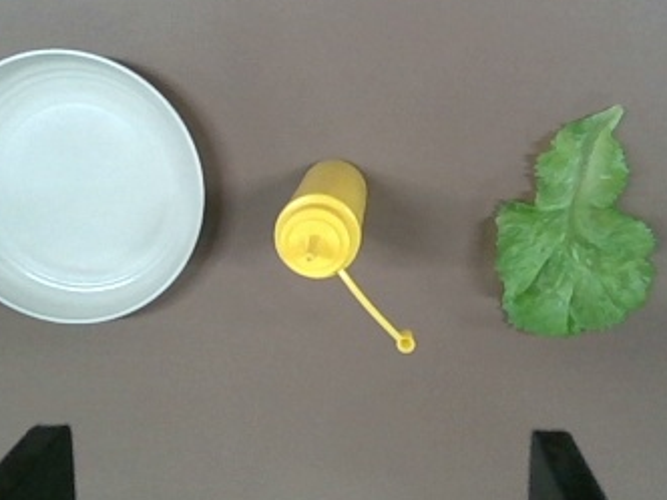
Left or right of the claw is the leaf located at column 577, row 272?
right
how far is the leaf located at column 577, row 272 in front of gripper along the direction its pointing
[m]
0.380m
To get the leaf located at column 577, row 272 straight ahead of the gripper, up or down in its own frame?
down
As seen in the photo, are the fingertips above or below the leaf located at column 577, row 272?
below
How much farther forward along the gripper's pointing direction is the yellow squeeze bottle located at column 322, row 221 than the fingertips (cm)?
25.4cm
